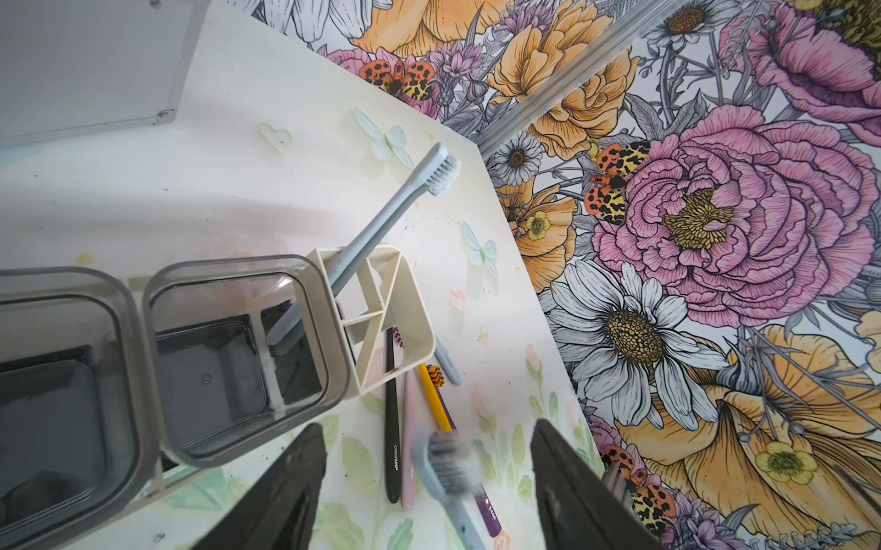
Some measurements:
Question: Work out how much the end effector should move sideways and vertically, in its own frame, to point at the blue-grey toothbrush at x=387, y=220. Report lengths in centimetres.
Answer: 2.5 centimetres left, 2.9 centimetres up

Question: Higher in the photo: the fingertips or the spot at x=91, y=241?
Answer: the spot at x=91, y=241

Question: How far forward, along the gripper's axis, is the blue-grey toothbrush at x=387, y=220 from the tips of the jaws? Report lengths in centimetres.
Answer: 11.0 centimetres

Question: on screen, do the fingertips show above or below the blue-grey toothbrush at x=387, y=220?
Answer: below

